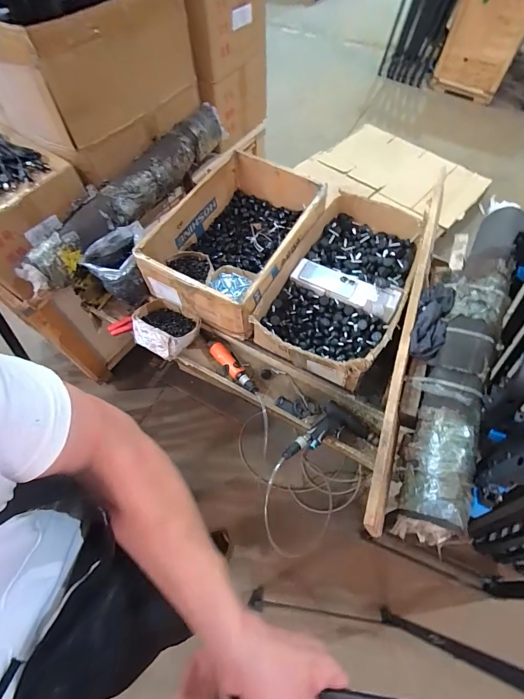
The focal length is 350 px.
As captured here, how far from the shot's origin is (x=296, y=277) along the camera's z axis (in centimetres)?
100.5

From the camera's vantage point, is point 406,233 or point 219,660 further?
point 406,233

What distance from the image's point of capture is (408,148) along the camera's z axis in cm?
237.7

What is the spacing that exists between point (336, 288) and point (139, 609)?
0.818 m

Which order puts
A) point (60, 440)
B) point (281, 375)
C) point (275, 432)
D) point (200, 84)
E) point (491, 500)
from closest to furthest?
point (60, 440) → point (491, 500) → point (281, 375) → point (200, 84) → point (275, 432)

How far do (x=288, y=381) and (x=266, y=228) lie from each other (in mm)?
543

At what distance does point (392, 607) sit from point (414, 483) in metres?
0.906

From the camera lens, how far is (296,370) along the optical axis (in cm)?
94.8

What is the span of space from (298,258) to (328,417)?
46.1cm

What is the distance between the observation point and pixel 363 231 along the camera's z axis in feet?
3.710

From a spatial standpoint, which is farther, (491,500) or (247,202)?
(247,202)

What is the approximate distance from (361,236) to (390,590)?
1.264 meters

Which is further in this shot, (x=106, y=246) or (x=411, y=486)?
(x=106, y=246)

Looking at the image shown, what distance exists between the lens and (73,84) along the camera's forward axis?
2.873 feet

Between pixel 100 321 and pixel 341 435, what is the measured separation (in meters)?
0.791

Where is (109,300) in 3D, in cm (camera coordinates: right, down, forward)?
(-47.9, -15.7, 110.0)

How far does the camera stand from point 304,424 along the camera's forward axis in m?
0.891

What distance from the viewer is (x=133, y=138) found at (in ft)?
3.489

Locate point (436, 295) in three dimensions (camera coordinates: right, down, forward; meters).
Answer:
(0.444, -0.139, 0.863)

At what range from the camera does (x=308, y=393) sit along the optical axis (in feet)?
3.226

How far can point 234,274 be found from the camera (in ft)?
3.329

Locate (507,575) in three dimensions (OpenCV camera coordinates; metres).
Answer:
(0.880, 0.808, 1.246)

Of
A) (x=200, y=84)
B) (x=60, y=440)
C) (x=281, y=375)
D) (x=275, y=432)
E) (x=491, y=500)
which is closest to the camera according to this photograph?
(x=60, y=440)
